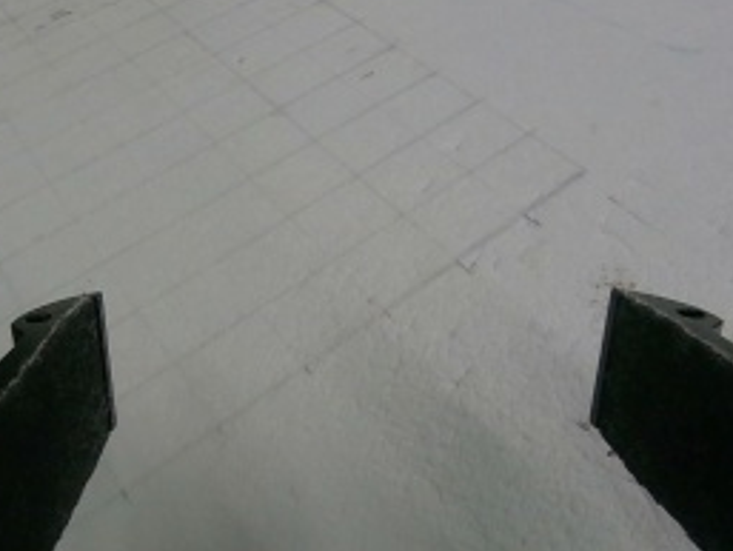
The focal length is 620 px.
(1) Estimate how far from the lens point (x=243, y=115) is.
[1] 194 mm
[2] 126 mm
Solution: 1
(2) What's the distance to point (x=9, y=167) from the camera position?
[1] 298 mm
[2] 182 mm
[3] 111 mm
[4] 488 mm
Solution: 2
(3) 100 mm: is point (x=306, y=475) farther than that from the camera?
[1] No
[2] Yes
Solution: 2
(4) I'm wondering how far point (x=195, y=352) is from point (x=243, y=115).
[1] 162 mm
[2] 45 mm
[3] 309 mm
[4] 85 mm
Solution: 4
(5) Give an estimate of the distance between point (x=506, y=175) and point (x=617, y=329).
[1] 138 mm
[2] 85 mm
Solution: 2
